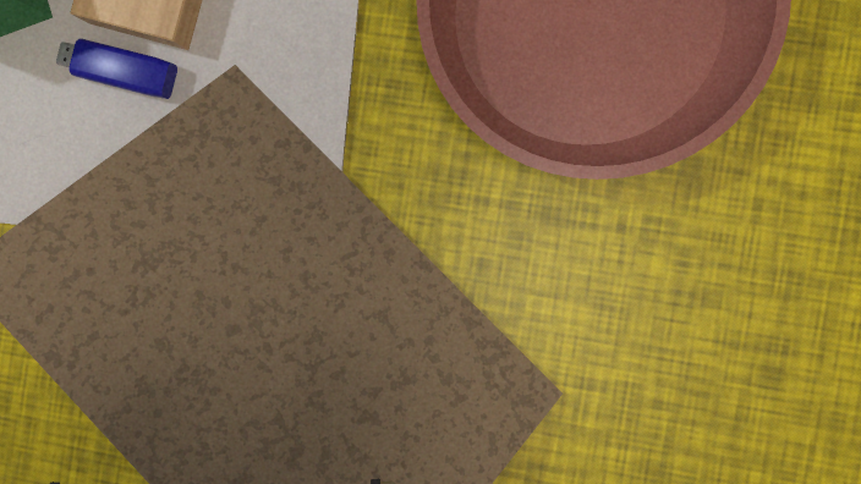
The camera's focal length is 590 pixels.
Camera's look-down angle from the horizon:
87°
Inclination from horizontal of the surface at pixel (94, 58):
0°
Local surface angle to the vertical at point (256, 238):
67°
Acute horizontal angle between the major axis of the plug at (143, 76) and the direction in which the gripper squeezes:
15°
